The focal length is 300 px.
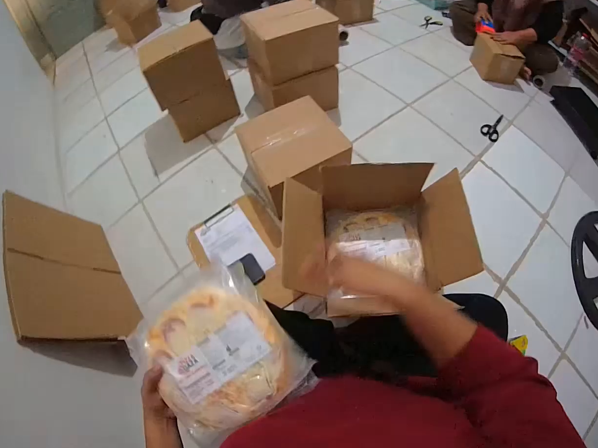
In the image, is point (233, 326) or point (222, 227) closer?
point (233, 326)

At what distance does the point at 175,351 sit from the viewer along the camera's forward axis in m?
0.375

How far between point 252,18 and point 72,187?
34.74 inches

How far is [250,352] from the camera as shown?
380mm

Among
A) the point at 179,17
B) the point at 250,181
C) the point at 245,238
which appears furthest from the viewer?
the point at 179,17

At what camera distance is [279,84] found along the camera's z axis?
82.6 cm

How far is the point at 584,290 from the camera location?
58.5cm

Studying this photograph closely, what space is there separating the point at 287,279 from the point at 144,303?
1.565 feet

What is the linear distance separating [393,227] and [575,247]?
65.5 cm

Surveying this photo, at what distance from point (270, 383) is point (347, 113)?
833 mm

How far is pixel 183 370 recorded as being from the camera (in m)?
0.367

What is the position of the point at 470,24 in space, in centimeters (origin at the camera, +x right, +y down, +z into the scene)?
(79.5, -97.4, 103.4)

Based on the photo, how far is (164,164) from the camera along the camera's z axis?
923mm

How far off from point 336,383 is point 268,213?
1.646ft

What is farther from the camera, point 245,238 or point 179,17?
point 179,17

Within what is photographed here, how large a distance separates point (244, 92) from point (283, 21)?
399mm

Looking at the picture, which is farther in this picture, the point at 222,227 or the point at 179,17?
the point at 179,17

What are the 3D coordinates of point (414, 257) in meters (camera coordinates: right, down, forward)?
(0.249, 0.072, 0.614)

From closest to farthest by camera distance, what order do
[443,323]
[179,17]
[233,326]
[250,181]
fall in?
[443,323], [233,326], [250,181], [179,17]

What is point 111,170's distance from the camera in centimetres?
93.2

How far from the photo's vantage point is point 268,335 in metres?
0.392

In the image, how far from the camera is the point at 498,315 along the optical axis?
0.480 m

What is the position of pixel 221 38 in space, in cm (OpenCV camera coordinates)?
(-33.0, -75.2, 102.9)
